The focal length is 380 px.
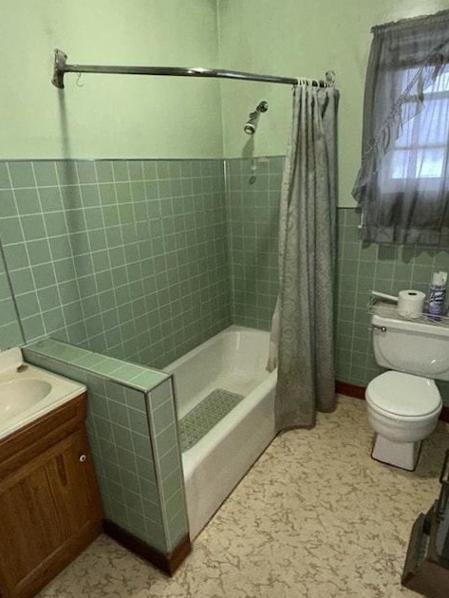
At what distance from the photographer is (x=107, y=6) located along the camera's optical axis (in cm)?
177

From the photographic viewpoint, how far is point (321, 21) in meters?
2.10

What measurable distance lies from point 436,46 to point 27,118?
1835mm

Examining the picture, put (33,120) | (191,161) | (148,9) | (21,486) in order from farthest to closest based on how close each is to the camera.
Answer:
(191,161)
(148,9)
(33,120)
(21,486)

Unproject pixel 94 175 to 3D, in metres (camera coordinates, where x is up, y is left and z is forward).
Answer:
(0.57, 0.60, 1.82)

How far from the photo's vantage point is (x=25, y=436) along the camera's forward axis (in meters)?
1.25

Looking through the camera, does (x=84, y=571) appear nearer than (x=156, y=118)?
Yes

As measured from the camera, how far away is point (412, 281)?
2.19m

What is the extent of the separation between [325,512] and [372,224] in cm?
156

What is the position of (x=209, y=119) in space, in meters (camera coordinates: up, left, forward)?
(1.11, 0.09, 2.44)

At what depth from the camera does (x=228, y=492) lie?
1.85 meters

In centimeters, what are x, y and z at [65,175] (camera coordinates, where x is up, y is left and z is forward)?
(53, 69, 170)

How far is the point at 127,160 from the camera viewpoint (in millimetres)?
1957

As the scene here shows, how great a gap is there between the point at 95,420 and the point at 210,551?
764 mm

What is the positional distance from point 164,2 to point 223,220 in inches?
47.3

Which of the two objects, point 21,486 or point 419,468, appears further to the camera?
point 419,468

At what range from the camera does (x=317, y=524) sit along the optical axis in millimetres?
1675

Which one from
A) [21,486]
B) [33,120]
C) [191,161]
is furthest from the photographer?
[191,161]

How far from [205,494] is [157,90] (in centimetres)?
203

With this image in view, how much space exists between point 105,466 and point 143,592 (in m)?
0.50

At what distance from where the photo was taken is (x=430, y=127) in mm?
1921

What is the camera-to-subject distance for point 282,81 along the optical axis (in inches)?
69.2

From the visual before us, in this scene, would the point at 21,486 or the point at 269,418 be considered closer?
the point at 21,486
